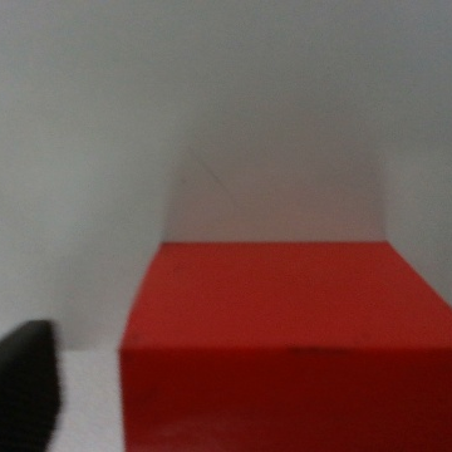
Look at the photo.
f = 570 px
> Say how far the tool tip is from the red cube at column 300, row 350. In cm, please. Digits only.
4.2
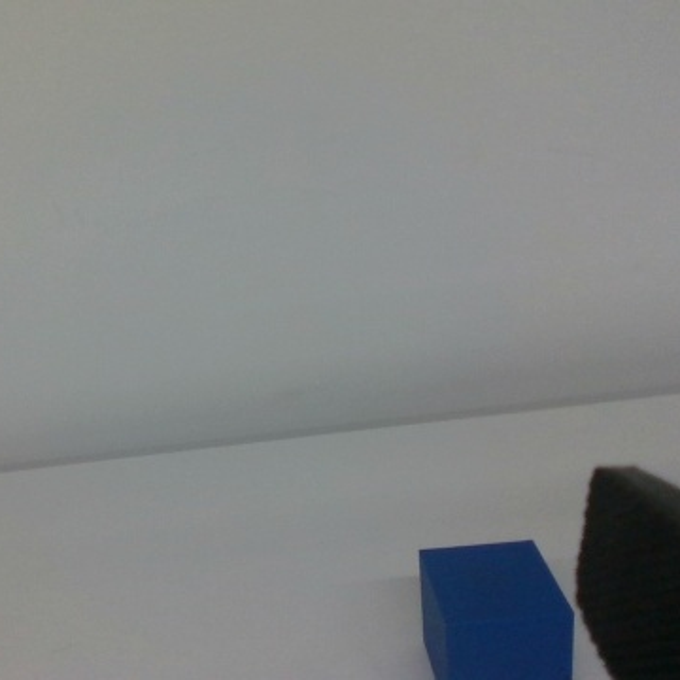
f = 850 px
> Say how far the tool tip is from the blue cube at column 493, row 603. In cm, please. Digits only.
25.1
